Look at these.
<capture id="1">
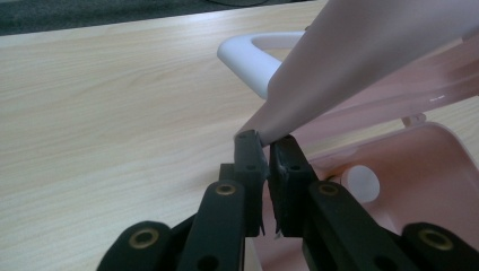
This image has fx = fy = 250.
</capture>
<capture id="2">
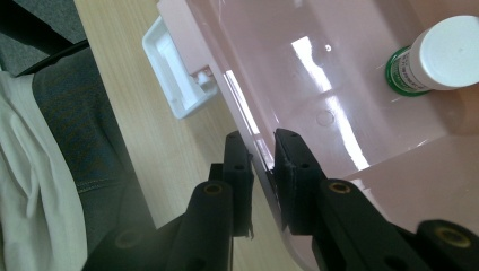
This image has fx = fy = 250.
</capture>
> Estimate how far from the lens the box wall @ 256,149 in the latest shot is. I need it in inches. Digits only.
3.7
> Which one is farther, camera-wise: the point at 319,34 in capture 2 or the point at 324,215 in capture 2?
point at 319,34 in capture 2
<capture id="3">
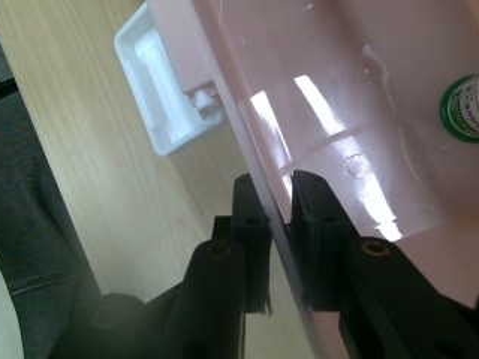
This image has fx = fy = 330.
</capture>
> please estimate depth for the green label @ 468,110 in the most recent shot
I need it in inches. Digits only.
6.3
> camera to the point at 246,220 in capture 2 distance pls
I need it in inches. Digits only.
3.1
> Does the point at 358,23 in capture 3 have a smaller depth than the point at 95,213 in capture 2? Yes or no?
yes
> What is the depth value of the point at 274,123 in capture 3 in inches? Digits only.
7.9
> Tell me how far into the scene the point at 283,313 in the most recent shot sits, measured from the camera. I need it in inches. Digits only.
8.0
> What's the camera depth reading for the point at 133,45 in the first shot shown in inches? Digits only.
14.0
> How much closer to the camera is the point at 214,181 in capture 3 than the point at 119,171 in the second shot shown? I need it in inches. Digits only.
4.8
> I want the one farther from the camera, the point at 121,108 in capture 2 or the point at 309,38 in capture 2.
point at 121,108 in capture 2
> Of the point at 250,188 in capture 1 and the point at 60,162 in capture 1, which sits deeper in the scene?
point at 60,162 in capture 1
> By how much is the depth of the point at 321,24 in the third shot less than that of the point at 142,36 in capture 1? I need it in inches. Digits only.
6.6
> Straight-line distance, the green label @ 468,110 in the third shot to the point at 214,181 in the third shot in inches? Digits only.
5.7
